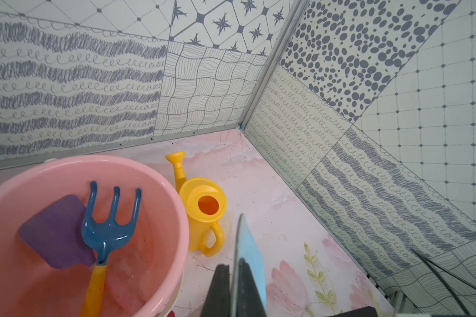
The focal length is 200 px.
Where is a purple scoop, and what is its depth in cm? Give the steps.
Pixel: (54, 232)
Edges: (44, 208), (79, 264)
Size in pixels = sqrt((79 - 44)**2 + (264 - 208)**2) = 66 px
Actual size ~ 8.8 cm
Distance = focal length * actual size / size in pixels = 200 * 8.8 / 66 = 26.7 cm
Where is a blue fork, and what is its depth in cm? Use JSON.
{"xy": [109, 226], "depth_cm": 30.6}
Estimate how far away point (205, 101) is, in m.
0.672
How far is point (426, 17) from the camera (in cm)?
44.0
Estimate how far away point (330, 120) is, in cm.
63.3
